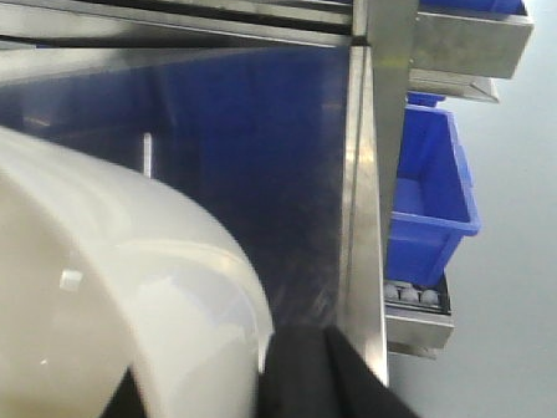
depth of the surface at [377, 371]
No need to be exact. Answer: Roughly 14 in
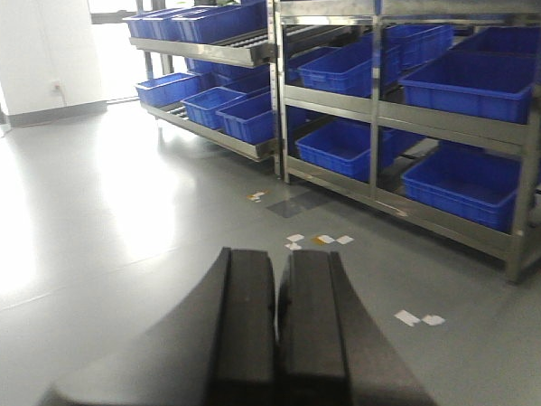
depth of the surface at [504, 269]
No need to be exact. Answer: Roughly 65 in
